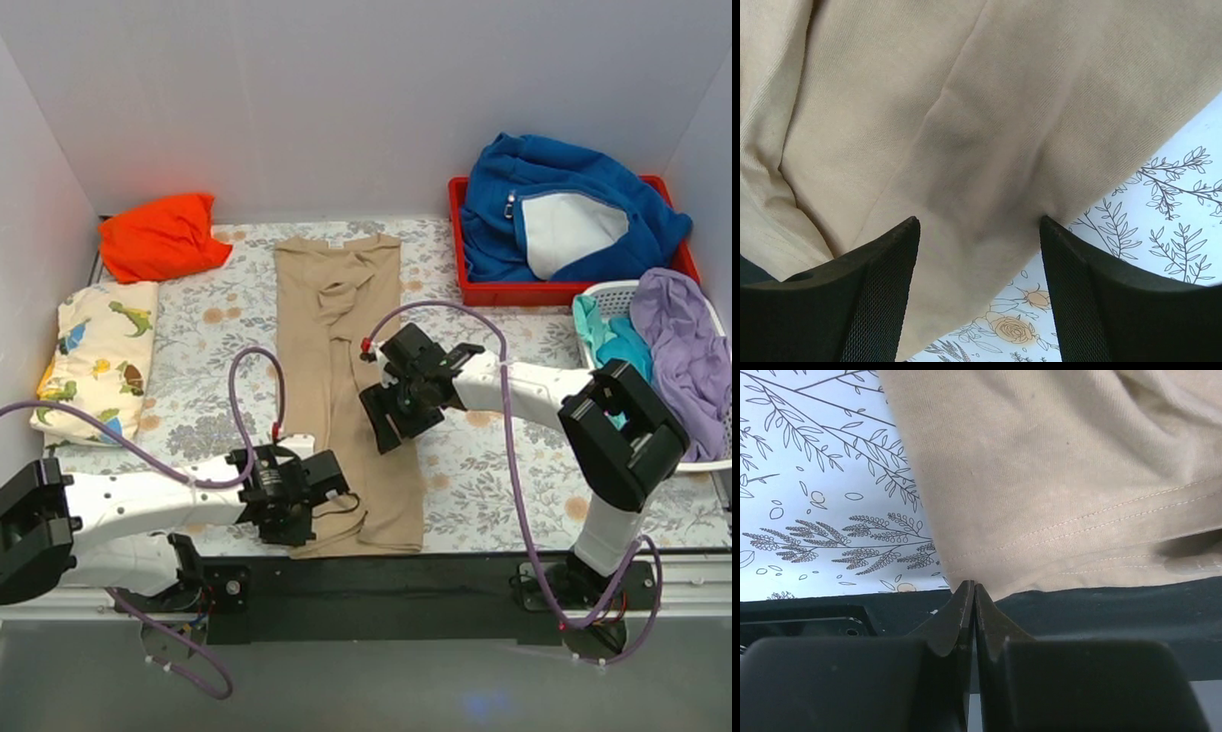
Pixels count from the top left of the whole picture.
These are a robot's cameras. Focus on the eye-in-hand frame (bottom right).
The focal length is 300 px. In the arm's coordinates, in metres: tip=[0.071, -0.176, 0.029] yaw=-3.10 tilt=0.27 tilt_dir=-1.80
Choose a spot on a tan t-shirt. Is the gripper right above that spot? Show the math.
Tan t-shirt: at (1056, 468)
Spot straight below the gripper: (971, 580)
Error right in the image ≈ 0.036 m
Error up in the image ≈ 0.059 m
Image right, in the arm's axes = (cos(yaw), sin(yaw)) = (cos(-3.10), sin(-3.10)) = (-0.999, -0.042)
Image up, in the arm's axes = (-sin(yaw), cos(yaw)) = (0.042, -0.999)
Move = error right × image right + error up × image up = 0.036 × (-0.999, -0.042) + 0.059 × (0.042, -0.999) = (-0.033, -0.060) m
Target = tip + move = (0.071, -0.176) + (-0.033, -0.060) = (0.038, -0.236) m
Length of the move = √((-0.033)² + (-0.060)²) = 0.068 m
Lined up (within 0.02 m)? 0.068 ≥ 0.02, so no
